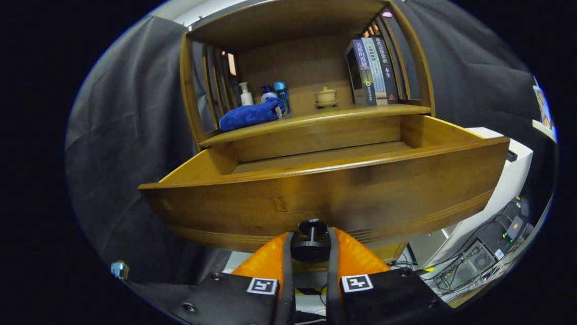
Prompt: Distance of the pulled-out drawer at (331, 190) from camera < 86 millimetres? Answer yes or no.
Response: no

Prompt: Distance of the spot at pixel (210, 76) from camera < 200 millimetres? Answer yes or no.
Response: no

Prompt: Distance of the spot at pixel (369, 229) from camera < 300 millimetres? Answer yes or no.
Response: yes

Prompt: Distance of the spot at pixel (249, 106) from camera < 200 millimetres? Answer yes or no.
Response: no

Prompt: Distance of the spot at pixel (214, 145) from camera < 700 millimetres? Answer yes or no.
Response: yes

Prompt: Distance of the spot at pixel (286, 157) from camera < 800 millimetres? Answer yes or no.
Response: yes

